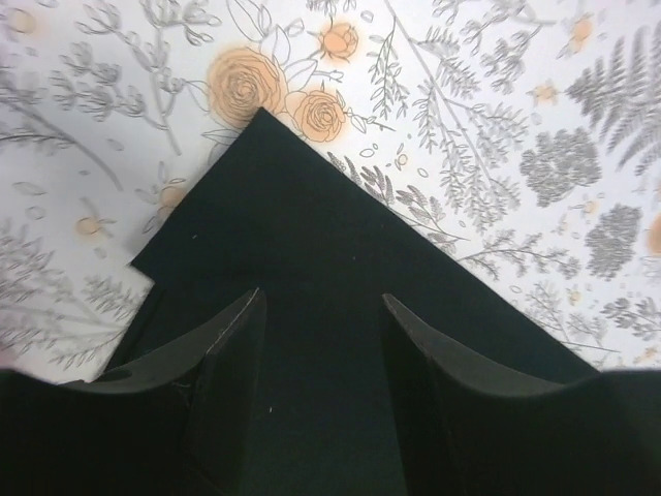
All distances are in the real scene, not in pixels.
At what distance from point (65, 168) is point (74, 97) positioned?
0.03m

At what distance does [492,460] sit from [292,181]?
0.18 metres

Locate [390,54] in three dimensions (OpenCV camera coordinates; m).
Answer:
(0.038, -0.108, 0.220)

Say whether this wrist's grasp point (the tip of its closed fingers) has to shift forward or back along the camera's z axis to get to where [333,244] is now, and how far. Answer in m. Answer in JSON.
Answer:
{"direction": "forward", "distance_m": 0.090}

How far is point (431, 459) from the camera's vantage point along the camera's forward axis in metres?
0.08

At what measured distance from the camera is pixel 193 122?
7.82 inches

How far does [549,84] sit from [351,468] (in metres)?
0.29

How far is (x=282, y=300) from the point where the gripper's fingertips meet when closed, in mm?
93

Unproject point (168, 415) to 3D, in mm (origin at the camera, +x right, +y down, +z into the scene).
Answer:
(-23, 25, 62)

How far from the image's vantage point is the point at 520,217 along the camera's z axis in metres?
0.28

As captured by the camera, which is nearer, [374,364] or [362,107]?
[362,107]

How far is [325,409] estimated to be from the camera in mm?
270

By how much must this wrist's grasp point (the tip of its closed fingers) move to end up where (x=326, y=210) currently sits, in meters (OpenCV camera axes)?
(0.004, -0.042, 0.083)

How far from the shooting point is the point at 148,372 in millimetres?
74

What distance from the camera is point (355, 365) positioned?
26.8 centimetres

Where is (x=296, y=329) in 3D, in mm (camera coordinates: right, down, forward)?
(-15, 47, 247)

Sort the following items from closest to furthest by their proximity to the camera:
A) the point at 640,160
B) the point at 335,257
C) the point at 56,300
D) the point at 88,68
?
the point at 88,68
the point at 56,300
the point at 335,257
the point at 640,160

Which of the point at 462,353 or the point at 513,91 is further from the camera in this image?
the point at 513,91

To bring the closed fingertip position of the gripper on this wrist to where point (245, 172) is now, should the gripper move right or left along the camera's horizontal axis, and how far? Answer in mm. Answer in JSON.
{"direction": "left", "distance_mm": 39}

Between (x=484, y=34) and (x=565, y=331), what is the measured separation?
235 mm

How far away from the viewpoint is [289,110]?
212 millimetres

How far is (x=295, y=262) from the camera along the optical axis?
0.23 meters

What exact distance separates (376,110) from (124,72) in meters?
0.13

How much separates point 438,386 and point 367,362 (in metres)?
0.21

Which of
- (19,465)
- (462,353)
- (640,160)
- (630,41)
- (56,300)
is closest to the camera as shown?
(19,465)

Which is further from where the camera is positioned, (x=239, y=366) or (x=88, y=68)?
(x=88, y=68)

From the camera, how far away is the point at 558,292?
0.31 m
